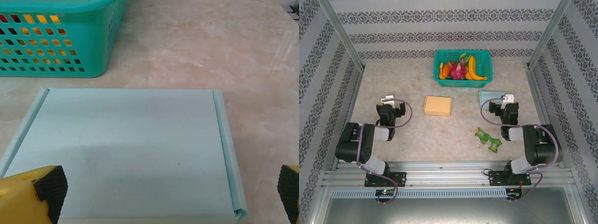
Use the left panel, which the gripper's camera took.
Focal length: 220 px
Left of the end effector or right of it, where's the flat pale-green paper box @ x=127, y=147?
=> Left.
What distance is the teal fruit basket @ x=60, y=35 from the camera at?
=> 7.7 in.
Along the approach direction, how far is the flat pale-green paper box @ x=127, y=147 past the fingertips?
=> 2.0 in.
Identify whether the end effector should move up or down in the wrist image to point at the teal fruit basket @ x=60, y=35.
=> Up.
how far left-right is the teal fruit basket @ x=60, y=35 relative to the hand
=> 3.9 in to the left.
